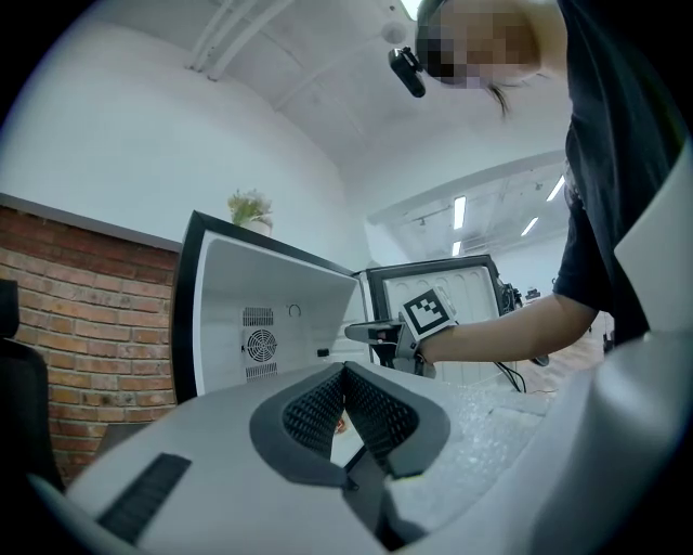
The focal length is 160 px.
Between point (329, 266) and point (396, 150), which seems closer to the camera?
point (329, 266)

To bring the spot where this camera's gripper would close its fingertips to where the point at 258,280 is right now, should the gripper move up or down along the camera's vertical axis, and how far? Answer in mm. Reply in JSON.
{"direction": "up", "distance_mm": 51}

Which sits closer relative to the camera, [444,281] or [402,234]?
[444,281]

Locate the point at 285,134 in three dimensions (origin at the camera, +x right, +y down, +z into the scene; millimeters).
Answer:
(-582, -1385, 1218)

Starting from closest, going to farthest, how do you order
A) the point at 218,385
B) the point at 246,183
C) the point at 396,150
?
the point at 218,385 → the point at 246,183 → the point at 396,150

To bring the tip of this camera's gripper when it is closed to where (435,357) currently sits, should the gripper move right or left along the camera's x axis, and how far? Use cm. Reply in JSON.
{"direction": "right", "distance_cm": 13.0}

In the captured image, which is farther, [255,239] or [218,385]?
[218,385]

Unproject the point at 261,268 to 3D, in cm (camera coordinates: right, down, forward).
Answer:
(-14.8, -1.9, 26.7)

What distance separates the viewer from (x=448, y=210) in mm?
2934

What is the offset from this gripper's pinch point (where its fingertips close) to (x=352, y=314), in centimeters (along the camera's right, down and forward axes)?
(1.0, 4.9, 34.8)

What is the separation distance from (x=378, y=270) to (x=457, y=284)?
0.801 feet

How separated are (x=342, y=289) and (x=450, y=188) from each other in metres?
1.58

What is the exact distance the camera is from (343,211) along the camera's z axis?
5.810ft

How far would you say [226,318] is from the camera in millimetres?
331

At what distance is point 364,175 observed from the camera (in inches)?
69.48

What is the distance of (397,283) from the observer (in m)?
0.44

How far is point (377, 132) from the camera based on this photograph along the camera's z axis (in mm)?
1721

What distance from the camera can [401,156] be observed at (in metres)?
1.51

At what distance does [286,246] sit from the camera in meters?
0.27

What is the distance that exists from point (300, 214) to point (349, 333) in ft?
3.59

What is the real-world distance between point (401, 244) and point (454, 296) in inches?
144.07

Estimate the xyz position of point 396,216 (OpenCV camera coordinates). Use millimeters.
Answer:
(566, -699, 1711)

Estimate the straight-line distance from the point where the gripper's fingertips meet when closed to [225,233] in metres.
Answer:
0.22

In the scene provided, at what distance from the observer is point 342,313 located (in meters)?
0.47

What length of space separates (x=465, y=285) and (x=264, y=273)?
52.9 cm

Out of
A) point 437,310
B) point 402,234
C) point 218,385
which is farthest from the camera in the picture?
point 402,234

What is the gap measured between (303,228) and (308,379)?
46.70 inches
